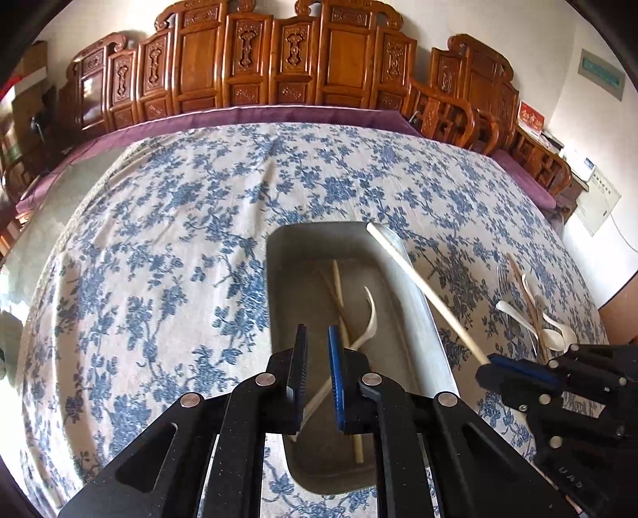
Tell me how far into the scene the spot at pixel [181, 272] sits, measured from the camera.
approx. 235 millimeters

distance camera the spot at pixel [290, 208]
approx. 309 millimeters

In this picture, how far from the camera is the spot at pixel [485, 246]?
approx. 315 millimeters

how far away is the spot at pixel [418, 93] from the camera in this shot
approx. 859 millimeters

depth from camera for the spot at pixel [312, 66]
approx. 839 millimeters

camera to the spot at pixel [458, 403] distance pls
approx. 61 millimeters

